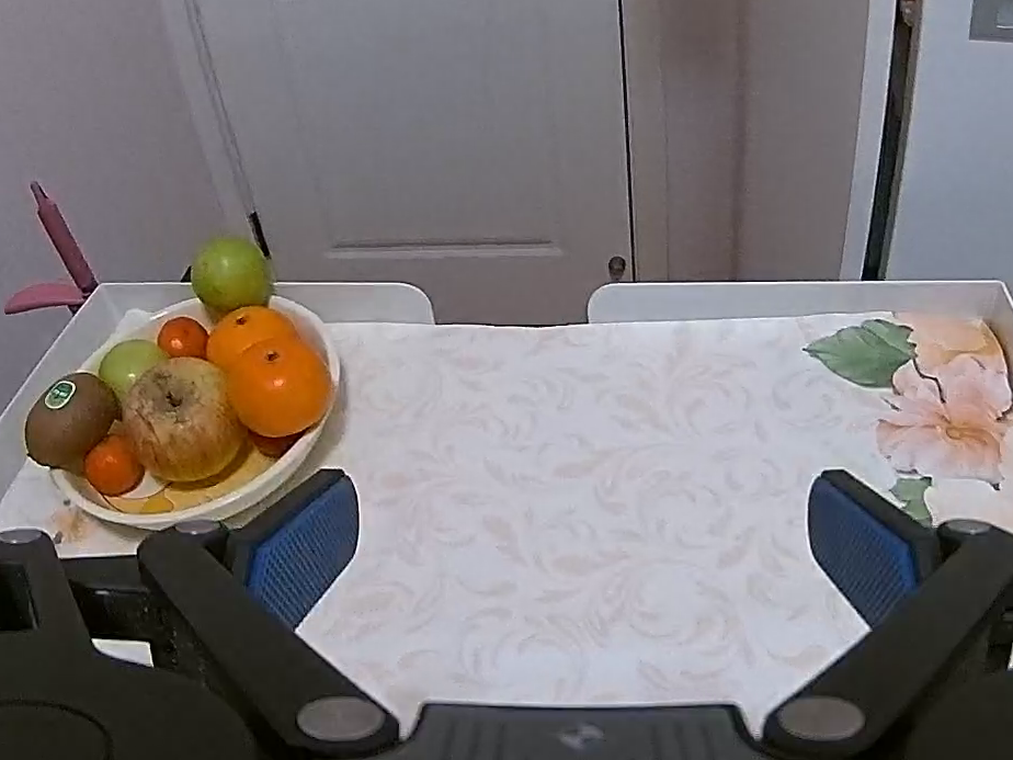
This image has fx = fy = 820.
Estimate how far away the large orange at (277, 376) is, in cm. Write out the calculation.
Actual size ≈ 5.2 cm
Opposite edges: (271, 340), (288, 436)
Apparent size = √((288 - 271)² + (436 - 340)²) = 97 px
Depth = focal length · actual size / apparent size = 820 · 5.2 / 97 = 44.0 cm
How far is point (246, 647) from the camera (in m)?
0.066
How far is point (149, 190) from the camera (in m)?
1.281
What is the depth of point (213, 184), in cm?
148.9
